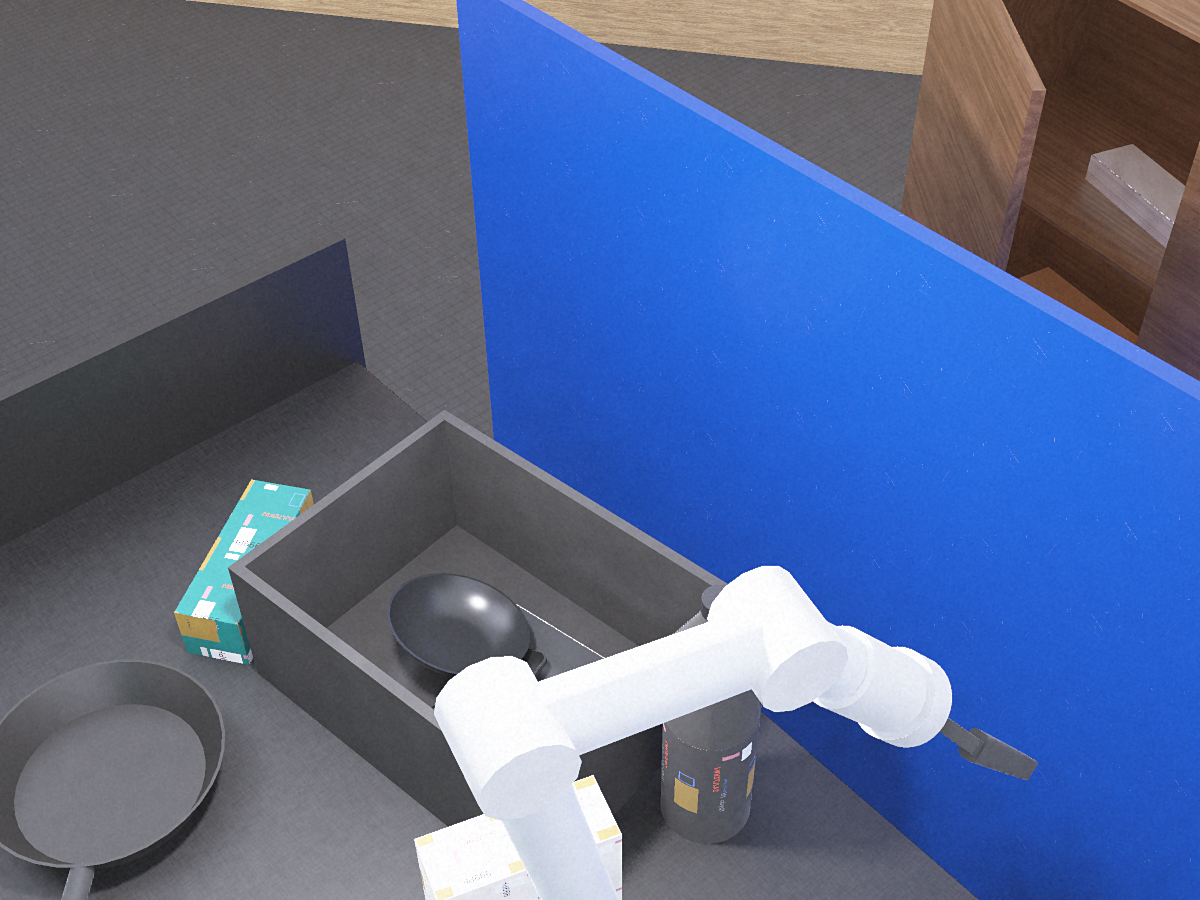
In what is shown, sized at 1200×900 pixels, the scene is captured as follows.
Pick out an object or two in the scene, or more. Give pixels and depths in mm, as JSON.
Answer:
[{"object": "pan", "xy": [105, 766], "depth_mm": 1473}]

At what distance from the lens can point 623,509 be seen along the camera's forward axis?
2022 millimetres

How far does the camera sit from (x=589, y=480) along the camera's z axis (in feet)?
6.758

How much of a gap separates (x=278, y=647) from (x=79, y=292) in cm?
207.6

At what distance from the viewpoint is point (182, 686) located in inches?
59.30

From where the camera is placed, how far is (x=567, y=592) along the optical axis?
63.67 inches

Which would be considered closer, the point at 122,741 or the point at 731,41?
the point at 122,741

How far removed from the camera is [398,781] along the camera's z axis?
4.750 ft

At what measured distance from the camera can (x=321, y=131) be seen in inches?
147.85

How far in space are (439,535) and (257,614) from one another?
286 millimetres

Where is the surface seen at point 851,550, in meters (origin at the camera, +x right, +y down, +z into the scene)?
(0.282, 0.113, 1.645)

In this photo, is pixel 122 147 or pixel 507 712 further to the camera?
pixel 122 147

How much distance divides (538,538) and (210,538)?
1.309 feet

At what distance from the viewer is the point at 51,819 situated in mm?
1430

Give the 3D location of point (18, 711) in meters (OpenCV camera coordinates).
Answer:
(-0.586, 0.263, 1.477)

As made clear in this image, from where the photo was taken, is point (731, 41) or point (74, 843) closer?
point (74, 843)

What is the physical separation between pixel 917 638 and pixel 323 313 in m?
0.824

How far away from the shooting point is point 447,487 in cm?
165.6
